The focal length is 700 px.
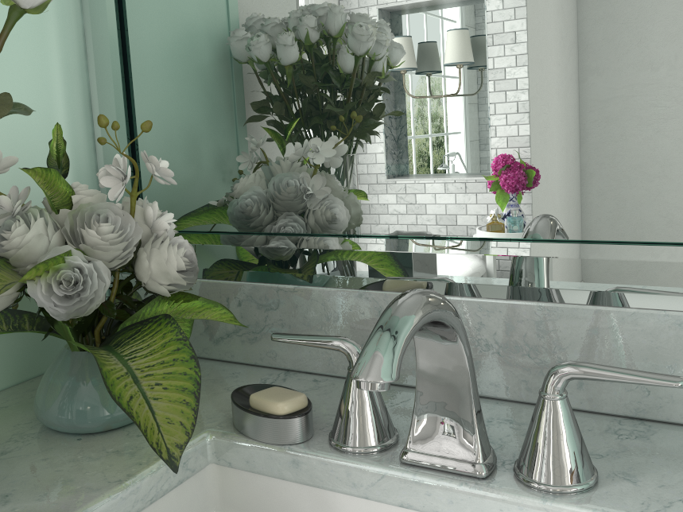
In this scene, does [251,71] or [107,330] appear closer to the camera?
[107,330]

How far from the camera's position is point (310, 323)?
3.46ft

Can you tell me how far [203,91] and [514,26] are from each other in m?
0.49

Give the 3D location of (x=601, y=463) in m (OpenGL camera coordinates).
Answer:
(0.27, -0.22, -0.76)

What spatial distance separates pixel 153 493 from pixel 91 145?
642mm

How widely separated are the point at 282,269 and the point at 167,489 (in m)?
0.36

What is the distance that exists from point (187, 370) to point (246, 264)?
1.02 ft

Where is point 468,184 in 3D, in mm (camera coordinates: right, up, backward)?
(165, 92, -912)

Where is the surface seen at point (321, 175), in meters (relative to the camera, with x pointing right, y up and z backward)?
(-0.03, 0.12, -1.01)

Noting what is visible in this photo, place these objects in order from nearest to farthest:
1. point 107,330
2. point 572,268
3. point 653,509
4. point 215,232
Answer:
point 653,509, point 572,268, point 107,330, point 215,232

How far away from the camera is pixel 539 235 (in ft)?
2.89

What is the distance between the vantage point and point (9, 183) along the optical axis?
1.06 meters

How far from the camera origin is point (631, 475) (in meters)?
0.73

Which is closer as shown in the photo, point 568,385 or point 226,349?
point 568,385

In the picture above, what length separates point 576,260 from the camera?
851 millimetres

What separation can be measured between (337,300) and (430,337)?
11.8 inches

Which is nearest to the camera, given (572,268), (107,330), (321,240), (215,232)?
(572,268)

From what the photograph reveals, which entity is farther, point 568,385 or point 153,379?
point 568,385

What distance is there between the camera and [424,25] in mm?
899

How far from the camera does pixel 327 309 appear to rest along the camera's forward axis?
3.40ft

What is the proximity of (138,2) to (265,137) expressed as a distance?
33cm

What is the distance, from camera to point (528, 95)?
855mm

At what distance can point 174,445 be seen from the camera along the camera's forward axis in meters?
0.77
